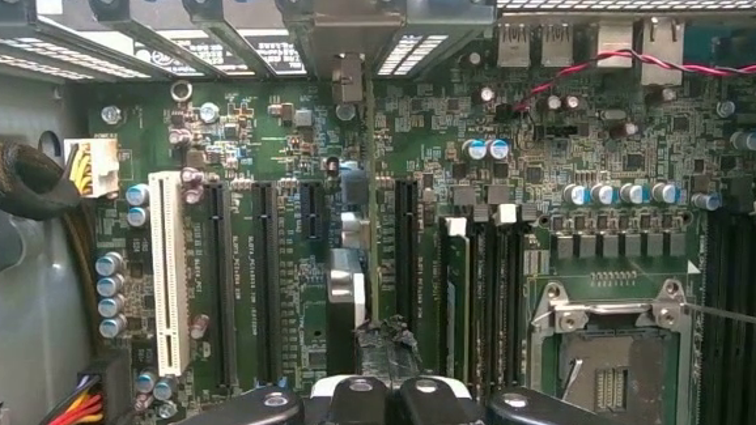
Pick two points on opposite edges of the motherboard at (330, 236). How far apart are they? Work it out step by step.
Real size ≈ 27.5 cm
Edges: (96, 232), (708, 245)
Size in the image = √((708 - 96)² + (245 - 232)²) = 612 px
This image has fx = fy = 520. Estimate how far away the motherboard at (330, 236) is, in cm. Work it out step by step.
Distance from the camera = focal length × real size / size in the image = 520 × 27.5 / 612 = 23.4 cm
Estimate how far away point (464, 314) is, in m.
0.207
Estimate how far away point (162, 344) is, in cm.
21.5
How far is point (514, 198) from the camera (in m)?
0.229
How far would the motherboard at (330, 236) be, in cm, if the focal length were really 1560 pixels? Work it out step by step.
Distance from the camera = focal length × real size / size in the image = 1560 × 27.5 / 612 = 70.1 cm
